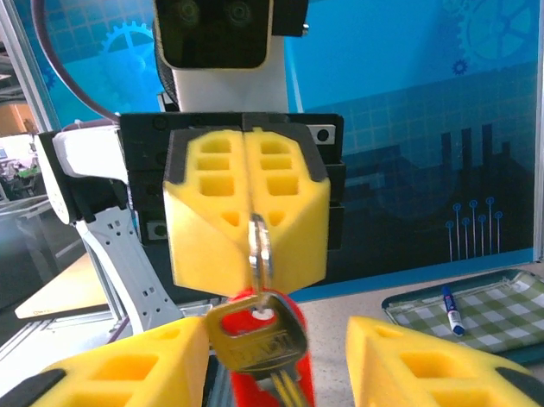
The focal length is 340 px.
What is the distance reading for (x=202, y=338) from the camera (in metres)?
0.083

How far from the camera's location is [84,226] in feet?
1.455

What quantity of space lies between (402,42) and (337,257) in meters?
0.476

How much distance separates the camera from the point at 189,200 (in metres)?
0.094

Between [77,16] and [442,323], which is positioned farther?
[77,16]

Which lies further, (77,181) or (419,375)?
(77,181)

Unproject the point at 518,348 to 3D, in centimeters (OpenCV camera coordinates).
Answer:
(37.3, 22.0, 50.4)

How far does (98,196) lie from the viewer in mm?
457

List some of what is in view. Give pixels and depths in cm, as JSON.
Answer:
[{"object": "blue-capped pen", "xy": [452, 309], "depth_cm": 59.0}]

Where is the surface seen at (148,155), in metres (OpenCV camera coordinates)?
(-0.053, -0.021, 0.145)

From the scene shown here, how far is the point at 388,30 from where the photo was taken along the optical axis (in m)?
0.658

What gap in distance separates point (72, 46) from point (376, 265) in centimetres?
80.9

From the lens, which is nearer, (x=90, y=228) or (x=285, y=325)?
(x=285, y=325)

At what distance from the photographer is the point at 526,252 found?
2.580ft

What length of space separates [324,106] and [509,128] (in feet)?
1.297

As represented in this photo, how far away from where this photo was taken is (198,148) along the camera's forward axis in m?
0.115

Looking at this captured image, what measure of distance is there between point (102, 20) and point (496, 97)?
807mm

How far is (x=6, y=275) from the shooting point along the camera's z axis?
2.893m
